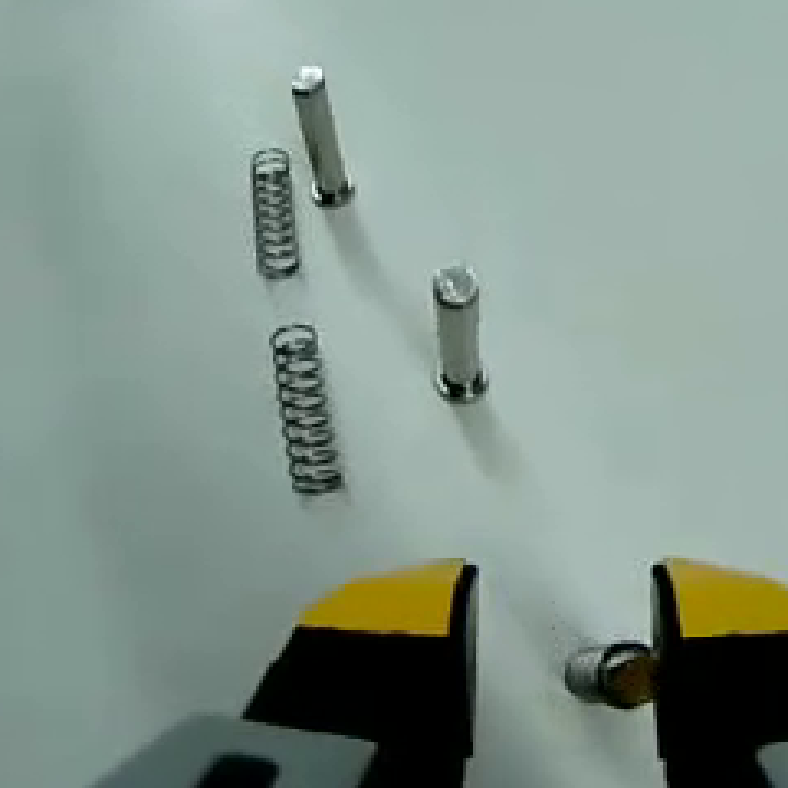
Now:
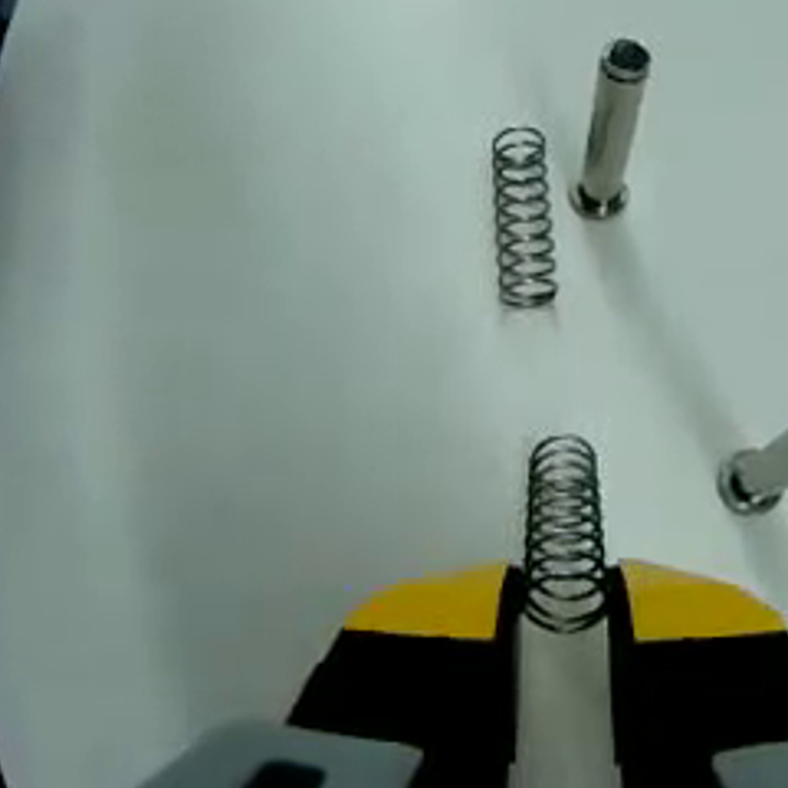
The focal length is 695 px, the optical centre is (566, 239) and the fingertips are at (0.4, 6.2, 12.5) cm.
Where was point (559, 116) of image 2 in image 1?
[303, 142]
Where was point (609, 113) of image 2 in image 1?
[308, 126]
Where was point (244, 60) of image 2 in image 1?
[82, 137]
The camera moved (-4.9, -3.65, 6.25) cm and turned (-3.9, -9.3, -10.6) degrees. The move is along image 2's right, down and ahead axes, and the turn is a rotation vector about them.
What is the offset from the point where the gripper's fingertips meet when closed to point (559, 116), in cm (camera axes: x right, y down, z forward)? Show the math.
In image 1: (303, 142)
Lens distortion: too large to triangulate
Depth ~ 21.9 cm
Right of the camera = (x - centre x) * depth / focal length = (559 - 566) * 21.9 / 695 = -0.2 cm
Down from the camera = (y - centre y) * depth / focal length = (116 - 239) * 21.9 / 695 = -3.9 cm
From the fingertips = (right, down, depth) - fingertips = (-0.2, -3.9, 21.9) - (0.4, 6.2, 12.5) = (-0.6, -10.1, 9.4) cm
Between the fingers? no
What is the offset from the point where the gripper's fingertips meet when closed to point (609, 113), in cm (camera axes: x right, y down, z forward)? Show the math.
In image 1: (308, 126)
Lens distortion: too large to triangulate
Depth ~ 16.3 cm
Right of the camera = (x - centre x) * depth / focal length = (609 - 566) * 16.3 / 695 = 1.0 cm
Down from the camera = (y - centre y) * depth / focal length = (113 - 239) * 16.3 / 695 = -3.0 cm
From the fingertips = (right, down, depth) - fingertips = (1.0, -3.0, 16.3) - (0.4, 6.2, 12.5) = (0.6, -9.2, 3.8) cm
Between the fingers? no
